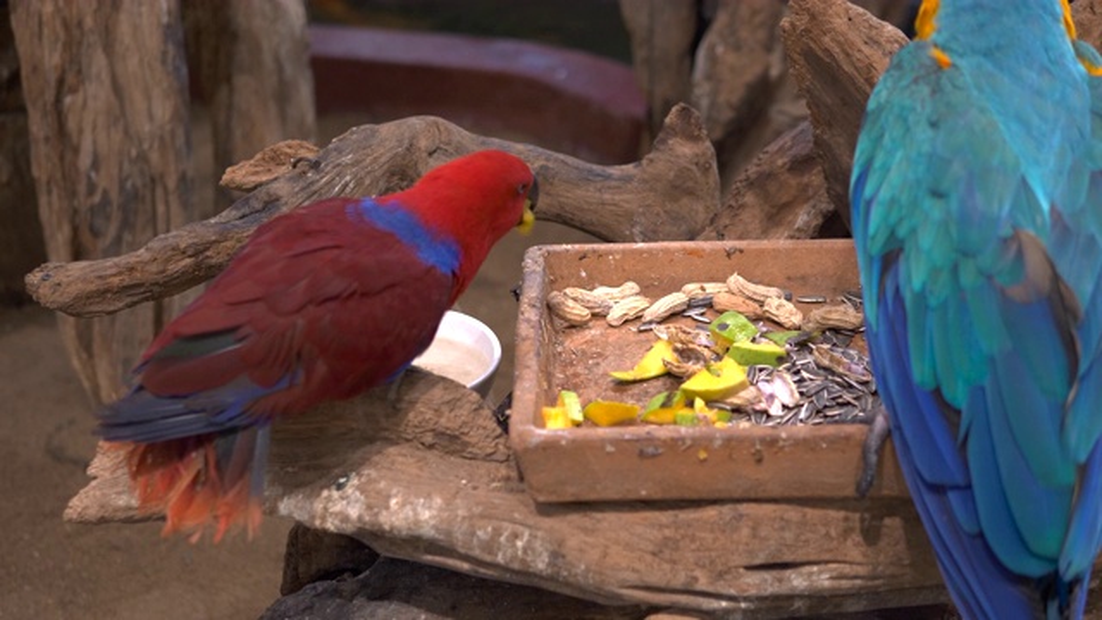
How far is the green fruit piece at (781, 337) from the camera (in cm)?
190.5
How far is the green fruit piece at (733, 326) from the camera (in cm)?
190.3
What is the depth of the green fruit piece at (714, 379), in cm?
182.6
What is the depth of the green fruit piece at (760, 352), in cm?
187.1
